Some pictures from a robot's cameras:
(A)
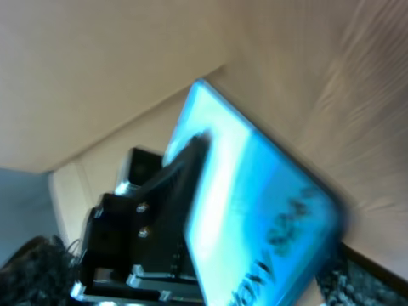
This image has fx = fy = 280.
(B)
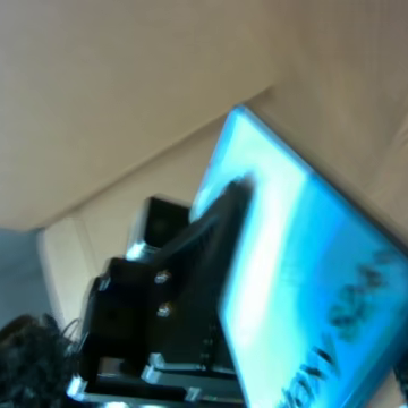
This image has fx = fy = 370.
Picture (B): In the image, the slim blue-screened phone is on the right.
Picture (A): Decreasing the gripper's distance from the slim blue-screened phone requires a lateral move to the right.
